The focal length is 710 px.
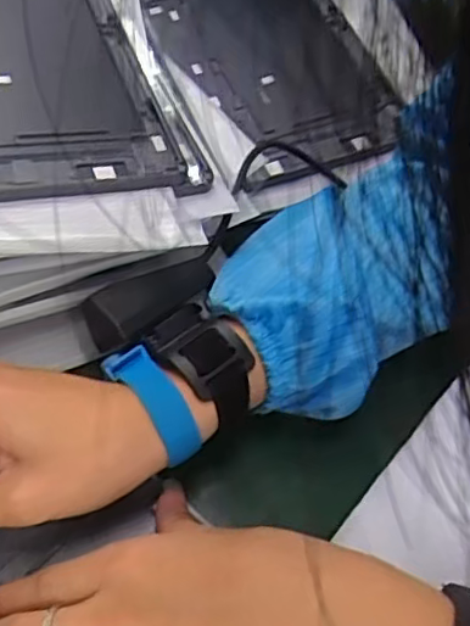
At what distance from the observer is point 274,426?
405 mm

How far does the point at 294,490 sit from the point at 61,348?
0.155 meters

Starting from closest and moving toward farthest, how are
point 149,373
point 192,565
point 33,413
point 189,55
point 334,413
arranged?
point 192,565
point 33,413
point 149,373
point 334,413
point 189,55

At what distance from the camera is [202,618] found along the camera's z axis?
250 millimetres

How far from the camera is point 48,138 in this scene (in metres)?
0.378

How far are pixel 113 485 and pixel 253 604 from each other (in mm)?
99

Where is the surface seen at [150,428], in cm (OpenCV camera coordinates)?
(-4.0, 5.5, 33.4)

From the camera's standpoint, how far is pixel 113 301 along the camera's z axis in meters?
0.363

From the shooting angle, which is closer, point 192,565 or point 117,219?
point 192,565

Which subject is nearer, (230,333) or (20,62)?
(230,333)

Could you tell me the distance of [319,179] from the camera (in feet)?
1.614

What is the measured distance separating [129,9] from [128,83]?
0.062 m

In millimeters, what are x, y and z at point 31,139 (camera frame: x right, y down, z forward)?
(-107, -90, 375)

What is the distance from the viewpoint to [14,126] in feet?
1.238

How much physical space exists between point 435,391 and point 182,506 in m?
0.164

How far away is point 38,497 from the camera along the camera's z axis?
0.304 m

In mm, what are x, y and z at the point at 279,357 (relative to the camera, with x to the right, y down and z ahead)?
(22, 23, 360)

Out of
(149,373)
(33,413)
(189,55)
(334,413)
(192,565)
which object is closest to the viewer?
(192,565)

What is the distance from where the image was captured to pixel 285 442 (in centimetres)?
40.2

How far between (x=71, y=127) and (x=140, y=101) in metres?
0.048

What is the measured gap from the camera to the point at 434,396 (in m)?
0.416

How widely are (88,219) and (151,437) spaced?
0.110 m

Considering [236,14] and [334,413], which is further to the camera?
[236,14]
